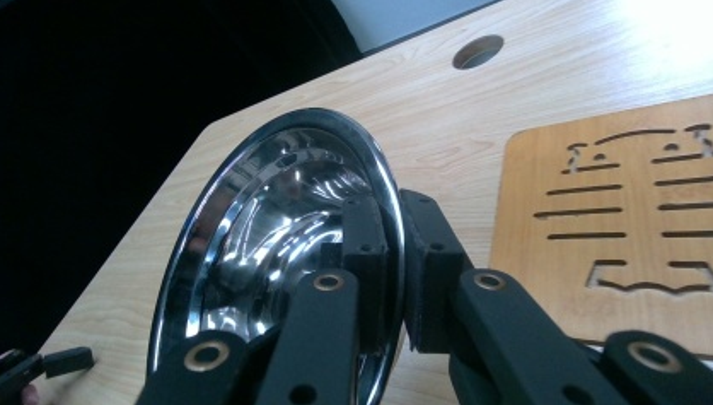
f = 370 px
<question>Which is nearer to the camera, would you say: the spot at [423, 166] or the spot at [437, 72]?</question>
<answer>spot at [423, 166]</answer>
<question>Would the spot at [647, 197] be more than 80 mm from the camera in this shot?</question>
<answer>Yes</answer>
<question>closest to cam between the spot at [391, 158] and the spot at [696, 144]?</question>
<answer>spot at [696, 144]</answer>
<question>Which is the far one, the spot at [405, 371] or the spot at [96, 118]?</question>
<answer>spot at [96, 118]</answer>
